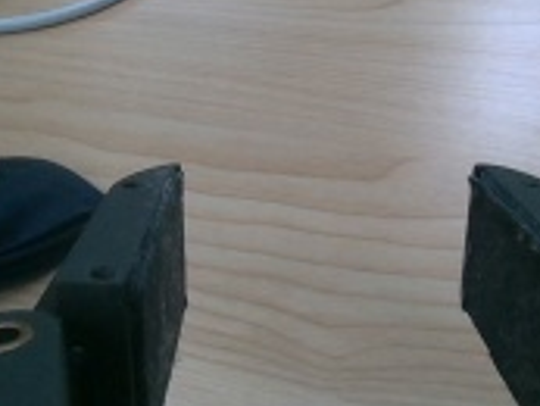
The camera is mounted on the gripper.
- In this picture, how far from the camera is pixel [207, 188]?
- Around 20.7cm.
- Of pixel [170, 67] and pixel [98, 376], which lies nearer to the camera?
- Pixel [98, 376] is in front.
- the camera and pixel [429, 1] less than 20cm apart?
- No.
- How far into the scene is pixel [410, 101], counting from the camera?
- Approximately 23.2cm.
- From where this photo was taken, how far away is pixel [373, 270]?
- Close to 18.4cm.
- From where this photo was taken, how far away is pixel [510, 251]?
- Roughly 8.8cm from the viewpoint.
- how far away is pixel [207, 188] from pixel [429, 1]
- Close to 13.3cm.
